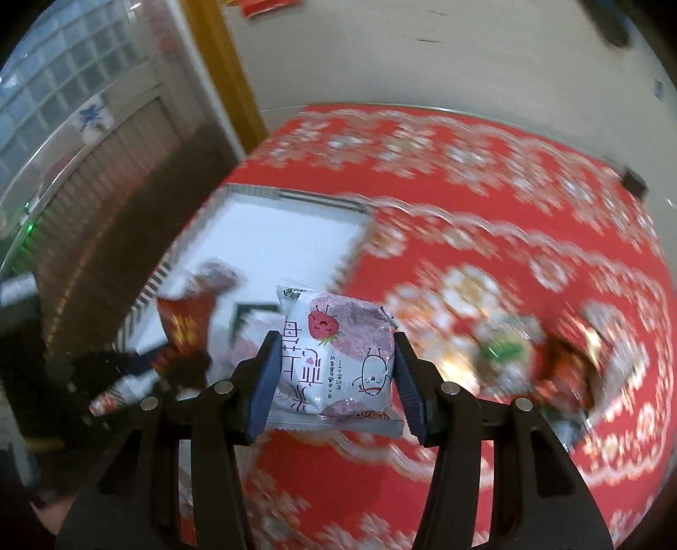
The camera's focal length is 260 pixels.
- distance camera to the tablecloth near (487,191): 11.5 in
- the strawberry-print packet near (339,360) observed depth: 4.2 in
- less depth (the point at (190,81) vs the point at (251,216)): the point at (251,216)
